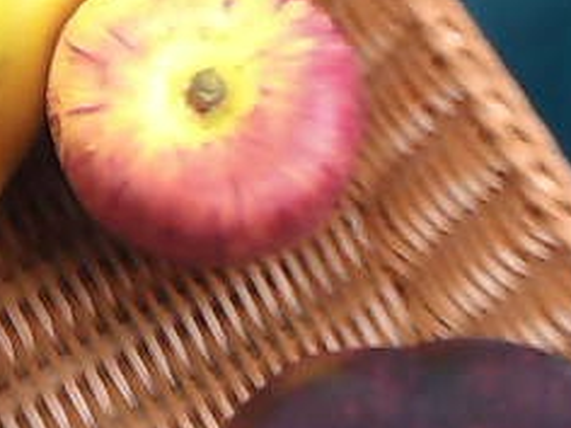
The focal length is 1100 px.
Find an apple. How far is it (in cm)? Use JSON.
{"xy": [206, 90], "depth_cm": 22.7}
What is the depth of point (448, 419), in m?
0.11
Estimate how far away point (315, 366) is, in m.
0.12
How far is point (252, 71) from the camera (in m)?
0.23
